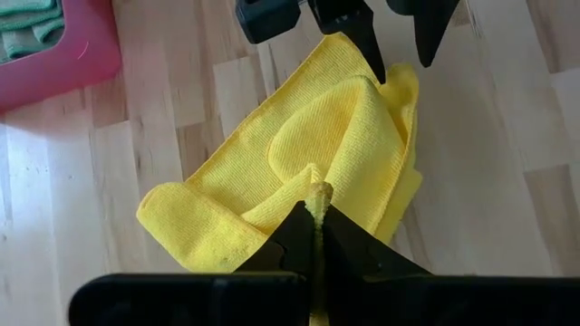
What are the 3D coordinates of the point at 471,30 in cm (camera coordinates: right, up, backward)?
(14.2, 10.7, -23.0)

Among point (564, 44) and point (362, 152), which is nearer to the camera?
point (362, 152)

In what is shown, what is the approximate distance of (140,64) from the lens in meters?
0.271

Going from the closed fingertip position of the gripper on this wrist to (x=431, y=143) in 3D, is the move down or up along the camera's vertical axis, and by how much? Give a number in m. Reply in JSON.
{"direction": "up", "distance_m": 0.036}

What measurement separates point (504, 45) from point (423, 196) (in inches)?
5.25

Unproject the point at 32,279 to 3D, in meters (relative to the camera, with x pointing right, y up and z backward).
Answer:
(-0.238, -0.104, -0.266)

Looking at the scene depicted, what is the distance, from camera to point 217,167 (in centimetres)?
24.2

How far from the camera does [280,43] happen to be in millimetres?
252

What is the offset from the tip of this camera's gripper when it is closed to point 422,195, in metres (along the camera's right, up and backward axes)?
(0.090, -0.004, -0.115)

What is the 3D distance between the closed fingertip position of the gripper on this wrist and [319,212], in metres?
0.017

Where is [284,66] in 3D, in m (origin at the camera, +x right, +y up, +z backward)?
(-0.007, 0.084, -0.250)

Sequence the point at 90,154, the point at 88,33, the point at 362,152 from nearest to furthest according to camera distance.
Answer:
the point at 362,152 < the point at 88,33 < the point at 90,154

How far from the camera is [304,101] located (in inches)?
9.22

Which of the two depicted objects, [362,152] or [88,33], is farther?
[88,33]

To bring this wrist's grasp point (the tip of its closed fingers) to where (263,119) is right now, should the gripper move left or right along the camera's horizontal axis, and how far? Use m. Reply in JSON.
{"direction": "left", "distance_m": 0.034}

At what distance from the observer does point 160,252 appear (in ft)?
0.823

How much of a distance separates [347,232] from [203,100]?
21.6 centimetres

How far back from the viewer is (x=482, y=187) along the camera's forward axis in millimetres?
219

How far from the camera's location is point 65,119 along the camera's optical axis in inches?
10.90

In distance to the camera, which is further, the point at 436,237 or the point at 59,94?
the point at 59,94

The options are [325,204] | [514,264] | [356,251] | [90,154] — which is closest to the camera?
[356,251]

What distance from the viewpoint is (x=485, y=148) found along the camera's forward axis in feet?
0.725

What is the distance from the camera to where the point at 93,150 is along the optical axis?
26.9 centimetres

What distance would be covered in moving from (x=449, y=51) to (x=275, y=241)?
0.232 meters

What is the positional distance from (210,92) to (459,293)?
0.833 feet

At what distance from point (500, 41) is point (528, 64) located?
27 mm

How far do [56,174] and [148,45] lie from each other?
148 millimetres
